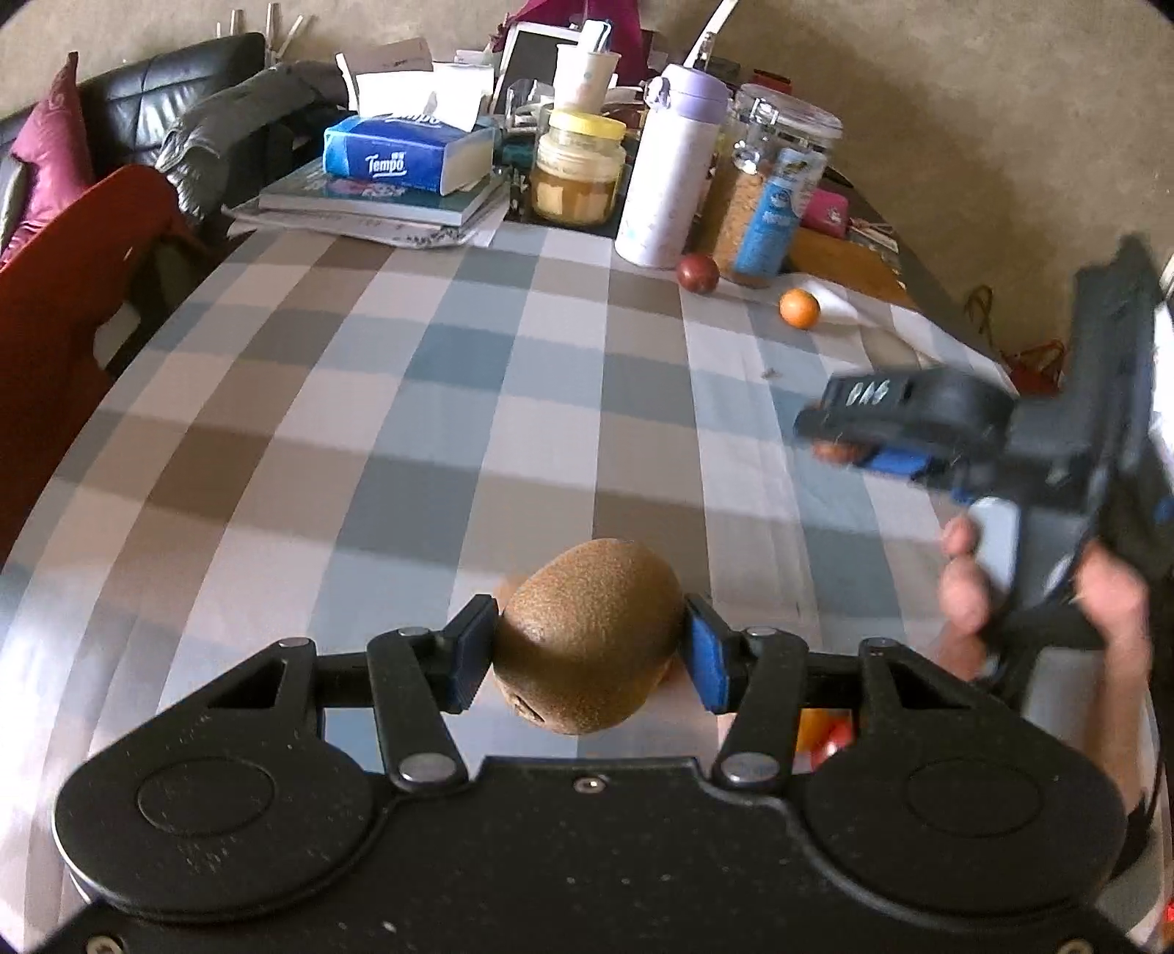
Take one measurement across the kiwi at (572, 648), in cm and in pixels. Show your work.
Actual size ≈ 5.5 cm
Endpoints: (501, 692), (679, 585)
Size in pixels = √((679 − 501)² + (692 − 585)²) = 208 px
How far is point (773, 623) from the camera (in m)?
0.269
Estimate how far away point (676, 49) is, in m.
1.147
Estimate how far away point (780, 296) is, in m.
0.504
